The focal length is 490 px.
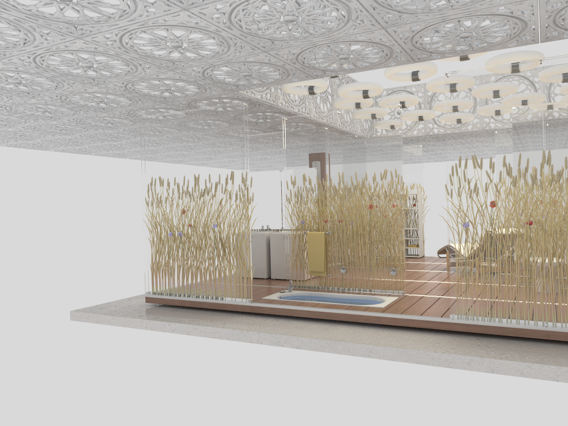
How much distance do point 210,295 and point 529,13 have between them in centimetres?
486

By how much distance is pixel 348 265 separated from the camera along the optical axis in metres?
6.97

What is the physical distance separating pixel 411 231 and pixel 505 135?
22.5ft

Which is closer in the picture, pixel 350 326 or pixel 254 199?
pixel 350 326

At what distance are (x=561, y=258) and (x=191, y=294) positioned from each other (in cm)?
452

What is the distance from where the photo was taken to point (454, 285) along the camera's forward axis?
517 cm

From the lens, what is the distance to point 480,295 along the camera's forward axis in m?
5.06

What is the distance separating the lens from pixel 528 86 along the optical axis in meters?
4.81

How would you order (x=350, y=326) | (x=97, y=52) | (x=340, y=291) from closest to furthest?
(x=97, y=52) → (x=350, y=326) → (x=340, y=291)

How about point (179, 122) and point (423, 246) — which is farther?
point (423, 246)

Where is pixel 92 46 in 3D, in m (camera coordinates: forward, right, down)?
(4.62, -1.80, -1.57)

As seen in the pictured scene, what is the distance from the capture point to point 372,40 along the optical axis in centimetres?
465

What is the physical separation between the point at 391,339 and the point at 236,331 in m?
1.77

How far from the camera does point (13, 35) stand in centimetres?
432

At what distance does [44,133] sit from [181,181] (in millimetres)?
4350

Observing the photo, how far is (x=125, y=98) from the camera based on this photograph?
678 cm

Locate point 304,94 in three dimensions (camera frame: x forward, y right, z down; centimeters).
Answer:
(773, 32, -186)

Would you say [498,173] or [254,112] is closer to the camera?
[498,173]

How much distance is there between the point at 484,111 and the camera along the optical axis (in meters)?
5.00

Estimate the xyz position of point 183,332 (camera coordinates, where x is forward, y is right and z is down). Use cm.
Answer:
(604, -123, 147)

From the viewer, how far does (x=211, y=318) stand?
629cm

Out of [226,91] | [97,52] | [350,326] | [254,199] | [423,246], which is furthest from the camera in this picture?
[423,246]

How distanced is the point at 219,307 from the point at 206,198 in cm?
149
